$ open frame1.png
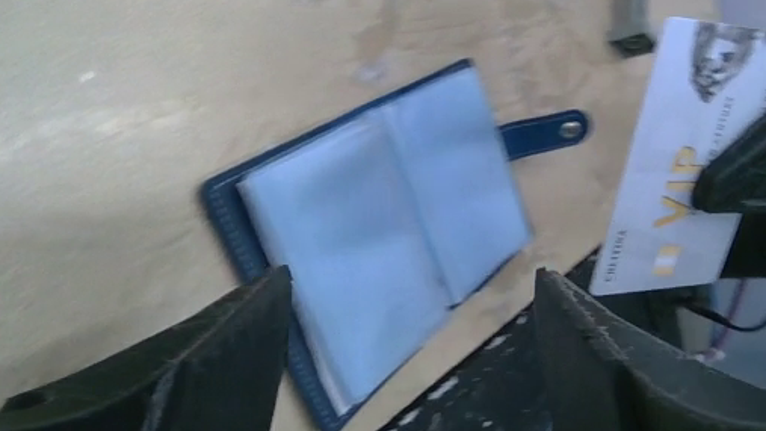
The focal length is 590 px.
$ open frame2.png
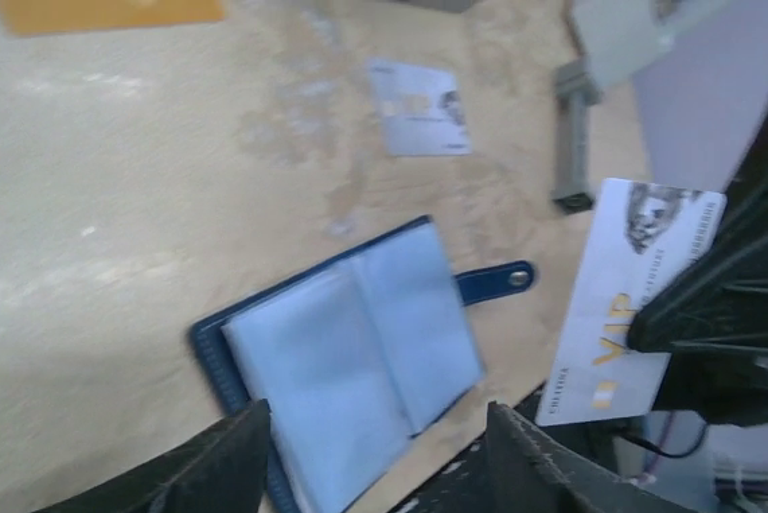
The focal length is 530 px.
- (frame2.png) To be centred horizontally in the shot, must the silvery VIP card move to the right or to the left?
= left
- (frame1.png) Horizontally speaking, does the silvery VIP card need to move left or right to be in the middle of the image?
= left
